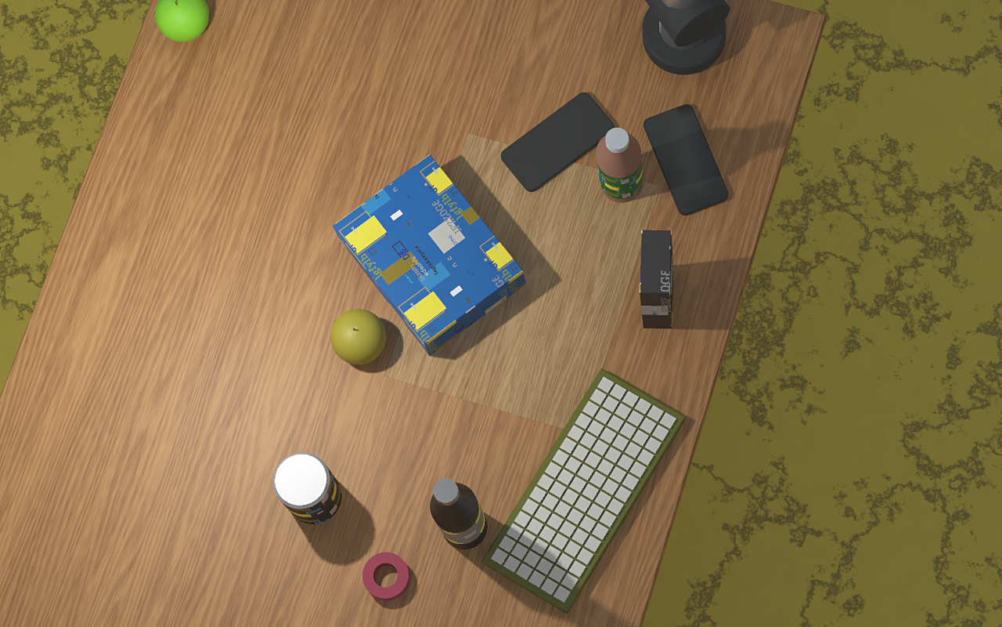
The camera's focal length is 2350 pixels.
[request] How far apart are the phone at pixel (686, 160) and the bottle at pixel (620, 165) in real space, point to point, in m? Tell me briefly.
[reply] Estimated: 0.16 m.
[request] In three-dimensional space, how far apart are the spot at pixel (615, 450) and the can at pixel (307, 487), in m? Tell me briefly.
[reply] approx 0.41 m
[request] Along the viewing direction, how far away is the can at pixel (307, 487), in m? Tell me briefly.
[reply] Maybe 2.99 m.
